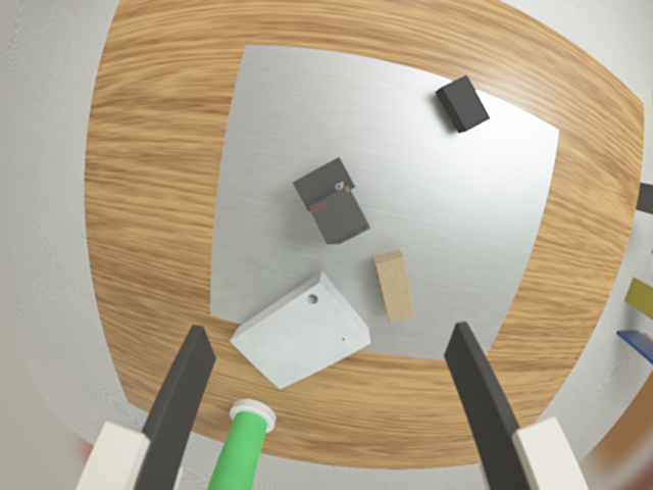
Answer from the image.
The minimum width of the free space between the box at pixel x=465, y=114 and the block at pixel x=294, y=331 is 252 millimetres.
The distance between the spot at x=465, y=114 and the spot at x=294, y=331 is 345 millimetres.
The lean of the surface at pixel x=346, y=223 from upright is 72°.
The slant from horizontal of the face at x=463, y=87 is 0°.
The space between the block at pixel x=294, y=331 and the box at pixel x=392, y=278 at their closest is 35 millimetres.
